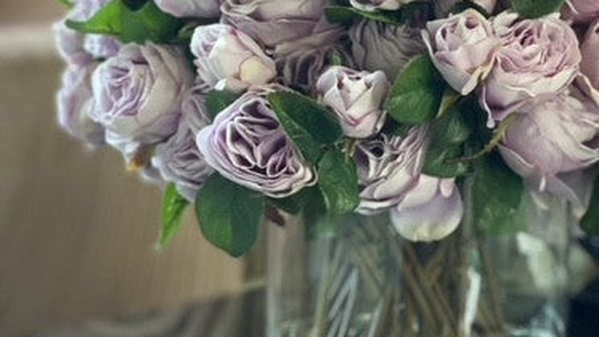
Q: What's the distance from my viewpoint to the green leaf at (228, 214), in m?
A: 1.547m.
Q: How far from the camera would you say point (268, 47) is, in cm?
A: 154.0cm.
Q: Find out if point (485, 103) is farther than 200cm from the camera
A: No.
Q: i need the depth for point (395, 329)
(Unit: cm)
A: 165.3cm.
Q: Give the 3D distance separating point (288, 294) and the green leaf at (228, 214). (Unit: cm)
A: 17.0cm.
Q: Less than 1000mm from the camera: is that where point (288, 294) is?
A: No.
